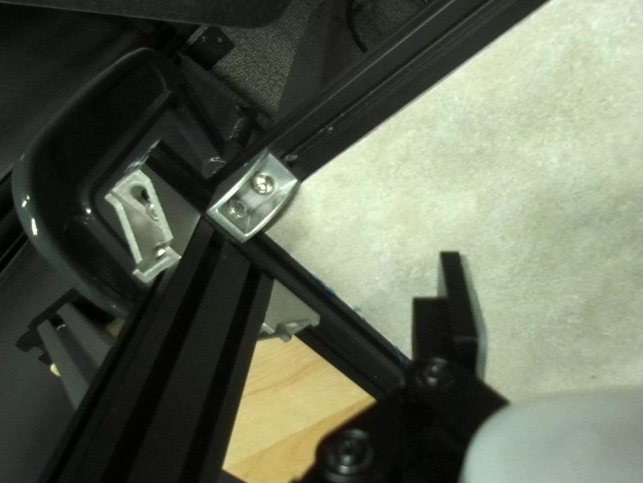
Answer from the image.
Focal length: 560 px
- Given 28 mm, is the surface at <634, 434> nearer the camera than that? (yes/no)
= no
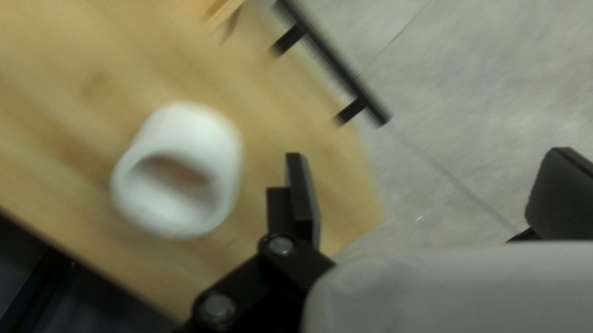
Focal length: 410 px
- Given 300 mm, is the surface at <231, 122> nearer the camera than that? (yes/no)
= yes
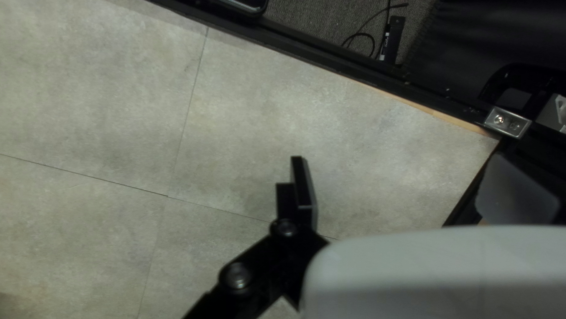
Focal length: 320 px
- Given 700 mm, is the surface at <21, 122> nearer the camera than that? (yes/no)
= yes
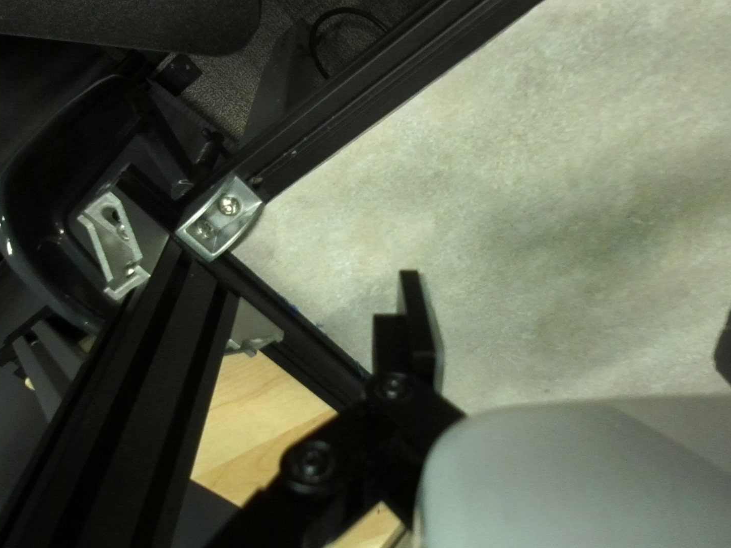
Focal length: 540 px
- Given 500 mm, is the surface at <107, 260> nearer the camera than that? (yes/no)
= yes
